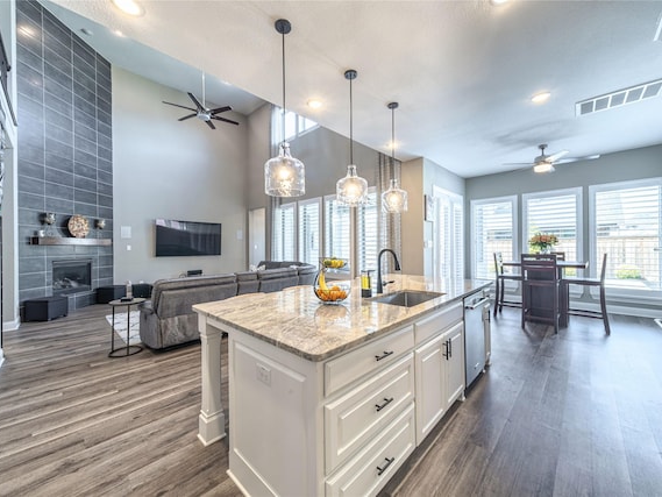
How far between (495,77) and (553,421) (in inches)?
115

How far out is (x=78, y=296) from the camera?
5.53 metres

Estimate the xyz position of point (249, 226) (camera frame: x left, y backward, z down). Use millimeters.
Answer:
(2519, -8821, -674)

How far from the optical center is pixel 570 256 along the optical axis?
5435 millimetres

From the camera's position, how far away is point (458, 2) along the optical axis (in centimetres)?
188

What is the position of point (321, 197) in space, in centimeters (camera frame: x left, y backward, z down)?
(22, -656, -116)

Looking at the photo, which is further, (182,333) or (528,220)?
(528,220)

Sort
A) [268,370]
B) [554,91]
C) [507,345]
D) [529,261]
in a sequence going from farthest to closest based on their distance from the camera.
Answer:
[529,261] > [507,345] > [554,91] > [268,370]

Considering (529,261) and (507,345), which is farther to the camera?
(529,261)

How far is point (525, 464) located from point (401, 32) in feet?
9.69

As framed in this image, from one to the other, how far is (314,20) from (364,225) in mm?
4070

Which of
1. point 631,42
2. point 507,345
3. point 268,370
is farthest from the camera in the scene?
point 507,345

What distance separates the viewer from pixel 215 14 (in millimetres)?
1912

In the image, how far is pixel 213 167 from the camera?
8.08 metres

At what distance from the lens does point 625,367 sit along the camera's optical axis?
295 centimetres

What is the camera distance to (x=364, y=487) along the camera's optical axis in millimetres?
1357

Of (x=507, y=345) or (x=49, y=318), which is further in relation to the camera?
(x=49, y=318)

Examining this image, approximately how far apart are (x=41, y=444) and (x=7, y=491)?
1.32ft

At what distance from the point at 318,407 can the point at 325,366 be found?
0.16 m

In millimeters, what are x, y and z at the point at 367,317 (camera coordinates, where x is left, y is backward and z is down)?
(-200, -1627, 388)

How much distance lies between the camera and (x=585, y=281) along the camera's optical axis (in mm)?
4203

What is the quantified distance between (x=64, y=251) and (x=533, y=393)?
742 cm

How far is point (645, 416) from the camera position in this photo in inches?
84.4
